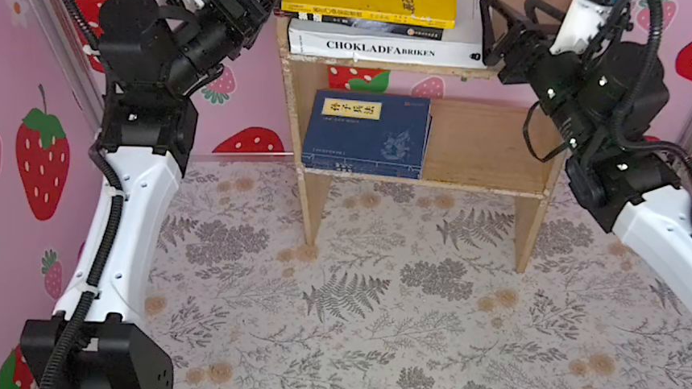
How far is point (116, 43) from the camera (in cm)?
53.9
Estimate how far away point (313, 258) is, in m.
1.084
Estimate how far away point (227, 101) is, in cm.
117.9
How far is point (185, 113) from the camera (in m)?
0.606
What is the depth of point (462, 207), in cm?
116.8
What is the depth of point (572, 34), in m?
0.614
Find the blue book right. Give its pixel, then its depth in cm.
(379, 134), 91.4 cm
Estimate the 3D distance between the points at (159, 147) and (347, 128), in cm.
39.6
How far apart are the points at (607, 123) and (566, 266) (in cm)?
54.8
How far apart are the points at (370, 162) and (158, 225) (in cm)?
39.3
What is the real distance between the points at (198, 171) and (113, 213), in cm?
71.3
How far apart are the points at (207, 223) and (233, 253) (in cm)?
9.6
